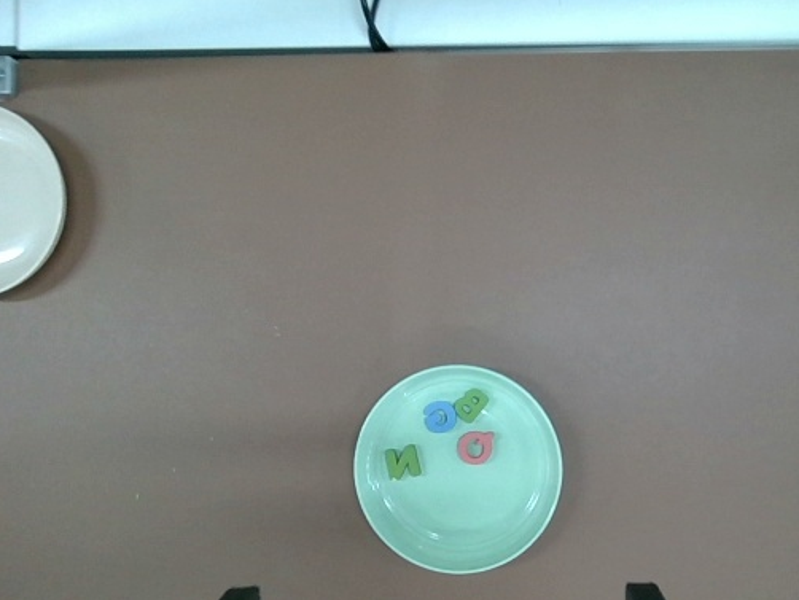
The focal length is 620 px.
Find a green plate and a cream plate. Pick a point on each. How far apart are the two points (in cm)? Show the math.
Green plate: pixel (465, 524), depth: about 60.2 cm
Cream plate: pixel (3, 199), depth: about 64.0 cm
Gap across the image: about 58.7 cm
Depth gap = 64.0 - 60.2 = 3.8 cm
Straight-line distance = sqrt(gap across the image^2 + depth gap^2) = sqrt(58.7^2 + 3.8^2) = 58.8 cm
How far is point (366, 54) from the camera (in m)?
0.618
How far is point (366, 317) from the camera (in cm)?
61.5
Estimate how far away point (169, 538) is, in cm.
62.9
